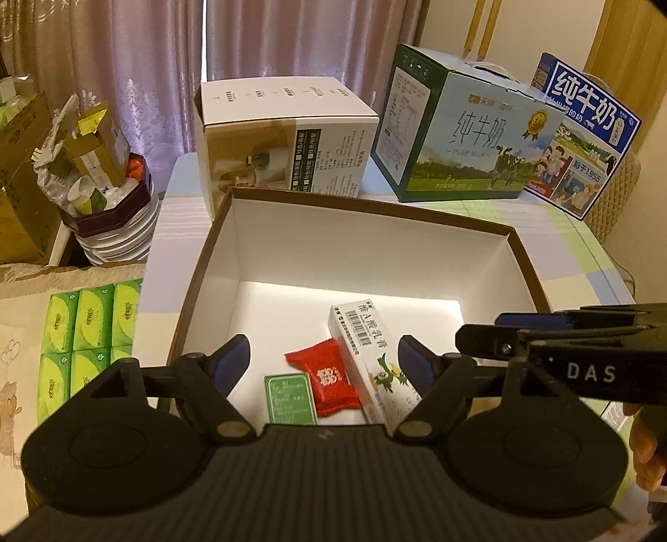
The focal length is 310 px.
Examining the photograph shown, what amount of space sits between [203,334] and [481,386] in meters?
0.157

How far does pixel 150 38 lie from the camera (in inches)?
30.55

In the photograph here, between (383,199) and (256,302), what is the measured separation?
226 mm

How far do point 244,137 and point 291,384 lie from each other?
20.8 centimetres

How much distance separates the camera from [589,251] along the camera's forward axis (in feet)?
1.407

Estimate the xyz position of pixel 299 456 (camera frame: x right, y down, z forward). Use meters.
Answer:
(-0.005, 0.037, 0.051)

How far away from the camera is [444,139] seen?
336mm

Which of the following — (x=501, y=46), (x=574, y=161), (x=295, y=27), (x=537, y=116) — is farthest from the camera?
(x=295, y=27)

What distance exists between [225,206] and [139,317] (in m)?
0.146

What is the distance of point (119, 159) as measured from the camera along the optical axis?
2.094ft

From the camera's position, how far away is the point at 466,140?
1.130ft

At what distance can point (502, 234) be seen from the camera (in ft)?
0.772

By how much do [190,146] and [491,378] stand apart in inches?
53.95

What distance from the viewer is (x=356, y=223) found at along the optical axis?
232 mm

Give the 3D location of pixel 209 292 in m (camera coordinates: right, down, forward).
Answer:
(-0.073, 0.018, 0.183)

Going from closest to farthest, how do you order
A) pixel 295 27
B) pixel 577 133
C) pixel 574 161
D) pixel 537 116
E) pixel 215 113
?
pixel 215 113 → pixel 537 116 → pixel 577 133 → pixel 574 161 → pixel 295 27

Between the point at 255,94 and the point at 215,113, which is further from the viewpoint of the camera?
the point at 255,94

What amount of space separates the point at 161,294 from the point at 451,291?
28.7 centimetres

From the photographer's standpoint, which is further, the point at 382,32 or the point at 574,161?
the point at 382,32

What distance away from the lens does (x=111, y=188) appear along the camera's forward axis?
633 millimetres

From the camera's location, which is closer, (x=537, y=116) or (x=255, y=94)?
(x=255, y=94)

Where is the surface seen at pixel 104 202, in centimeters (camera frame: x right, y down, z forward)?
(-54.7, -15.2, 61.1)

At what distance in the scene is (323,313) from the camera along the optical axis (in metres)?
0.284
